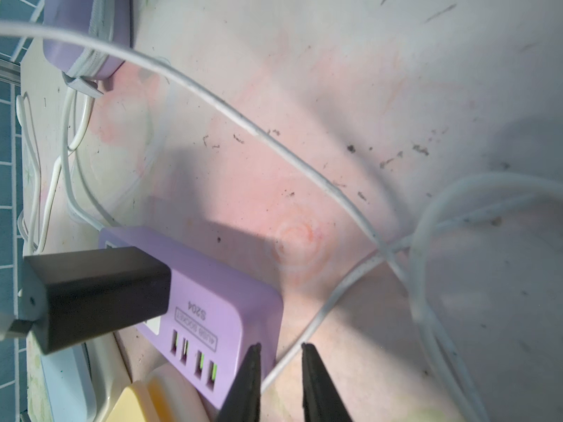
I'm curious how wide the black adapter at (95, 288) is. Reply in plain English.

I'd say 4.1 centimetres.

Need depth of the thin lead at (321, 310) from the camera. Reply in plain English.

It's about 11.4 centimetres away.

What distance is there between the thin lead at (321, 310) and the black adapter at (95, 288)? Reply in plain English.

Around 10.2 centimetres, point to point.

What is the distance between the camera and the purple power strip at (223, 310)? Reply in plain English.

I'd say 10.9 centimetres.

